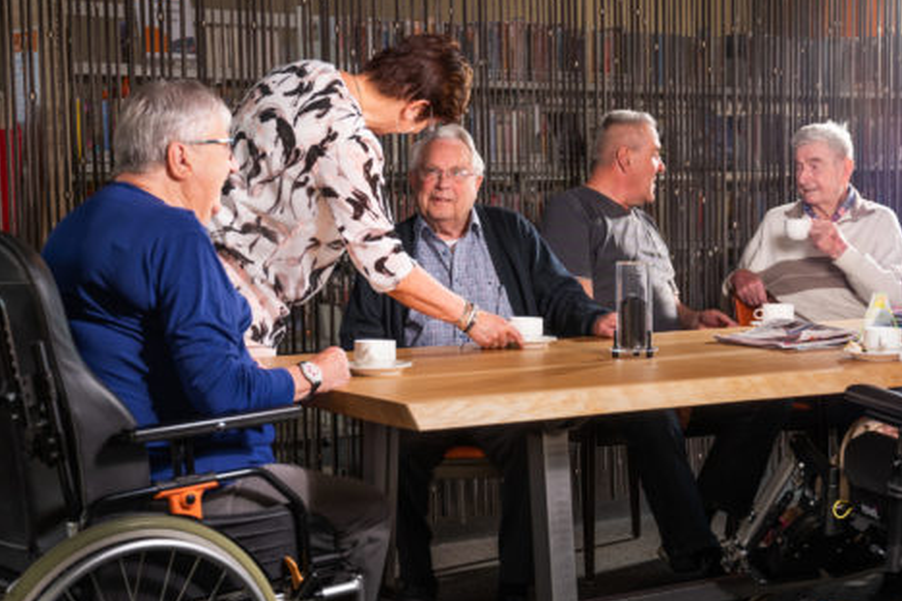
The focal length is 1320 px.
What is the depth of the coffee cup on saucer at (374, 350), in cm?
262.7
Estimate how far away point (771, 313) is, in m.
3.420
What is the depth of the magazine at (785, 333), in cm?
309.6
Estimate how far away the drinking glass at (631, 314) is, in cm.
290.4
